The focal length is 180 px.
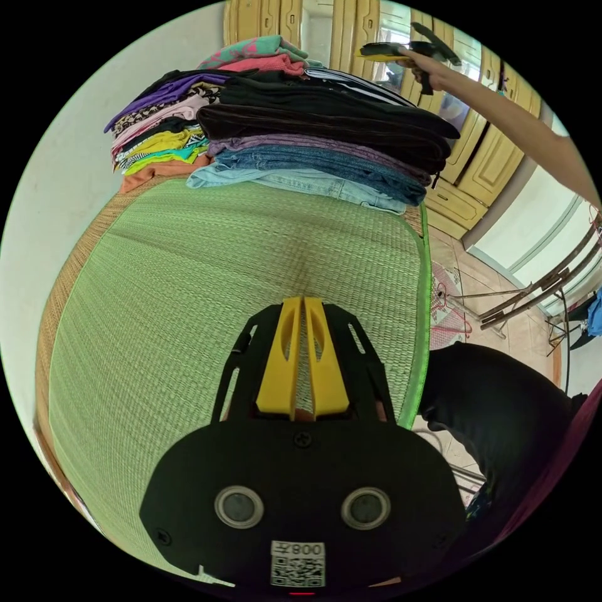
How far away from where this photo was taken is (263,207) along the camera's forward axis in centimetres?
40.2

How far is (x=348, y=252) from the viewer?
35.3 cm

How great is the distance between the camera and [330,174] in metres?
0.350

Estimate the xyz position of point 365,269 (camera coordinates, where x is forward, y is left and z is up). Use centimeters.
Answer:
(33.6, -12.7, 7.5)

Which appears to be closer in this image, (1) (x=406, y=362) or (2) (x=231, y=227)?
(1) (x=406, y=362)

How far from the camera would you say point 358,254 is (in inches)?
13.84

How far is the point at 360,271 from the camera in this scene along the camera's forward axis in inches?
13.17

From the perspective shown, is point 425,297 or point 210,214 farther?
point 210,214

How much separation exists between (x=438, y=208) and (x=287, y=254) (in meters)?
1.990

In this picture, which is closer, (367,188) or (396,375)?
(396,375)

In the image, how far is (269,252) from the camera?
0.352 meters

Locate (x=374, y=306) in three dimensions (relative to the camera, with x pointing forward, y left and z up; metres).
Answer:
(0.305, -0.131, 0.002)

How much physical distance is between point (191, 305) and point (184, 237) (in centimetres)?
20.1

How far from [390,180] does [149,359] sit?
635 mm

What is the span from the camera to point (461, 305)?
1.244 metres

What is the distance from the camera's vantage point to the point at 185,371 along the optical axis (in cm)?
26.2

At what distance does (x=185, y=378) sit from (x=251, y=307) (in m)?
0.179

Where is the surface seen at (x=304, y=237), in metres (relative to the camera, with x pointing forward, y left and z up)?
(0.367, -0.004, 0.153)

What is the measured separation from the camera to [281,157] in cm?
33.8

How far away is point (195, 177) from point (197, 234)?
230 mm

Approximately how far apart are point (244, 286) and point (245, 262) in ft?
0.184
